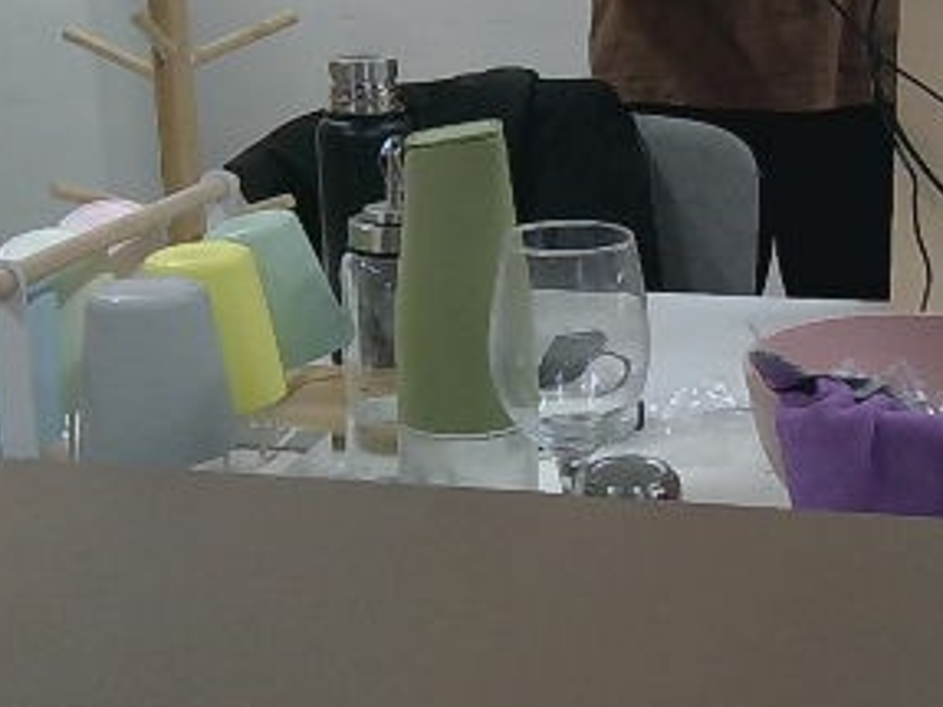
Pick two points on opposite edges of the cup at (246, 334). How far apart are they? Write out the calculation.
True size ≈ 9.6 cm
Edge pixels: (186, 245), (285, 392)
Size in pixels = √((285 − 186)² + (392 − 245)²) = 177 px
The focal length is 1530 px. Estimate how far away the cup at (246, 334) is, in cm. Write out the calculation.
Distance = focal length × true size ÷ size in pixels = 1530 × 9.6 ÷ 177 = 83.0 cm
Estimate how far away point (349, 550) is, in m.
0.593
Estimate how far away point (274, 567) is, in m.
0.577
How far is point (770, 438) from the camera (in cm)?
81.1
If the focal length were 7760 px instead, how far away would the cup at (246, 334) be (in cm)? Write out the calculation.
Distance = focal length × true size ÷ size in pixels = 7760 × 9.6 ÷ 177 = 420.9 cm
